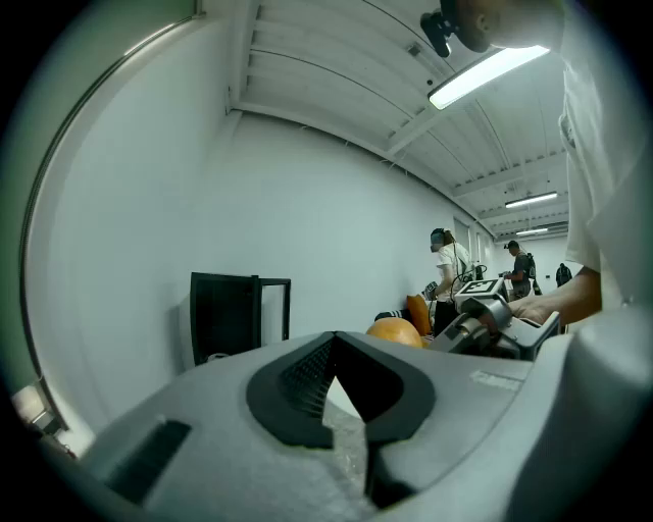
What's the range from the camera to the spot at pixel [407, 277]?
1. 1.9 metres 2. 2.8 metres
1.
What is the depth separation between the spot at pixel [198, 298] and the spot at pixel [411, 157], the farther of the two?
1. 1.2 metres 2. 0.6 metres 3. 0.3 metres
1.
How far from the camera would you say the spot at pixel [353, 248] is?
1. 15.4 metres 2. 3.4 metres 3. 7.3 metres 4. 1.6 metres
4.
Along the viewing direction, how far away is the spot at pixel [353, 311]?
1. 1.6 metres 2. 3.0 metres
1.
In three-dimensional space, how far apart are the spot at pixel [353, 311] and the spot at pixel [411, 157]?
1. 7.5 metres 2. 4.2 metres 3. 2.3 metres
3.
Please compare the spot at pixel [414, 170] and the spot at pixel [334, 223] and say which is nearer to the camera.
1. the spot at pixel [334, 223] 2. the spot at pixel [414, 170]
1.
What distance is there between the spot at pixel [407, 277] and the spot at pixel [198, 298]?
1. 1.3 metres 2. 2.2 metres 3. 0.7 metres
2.
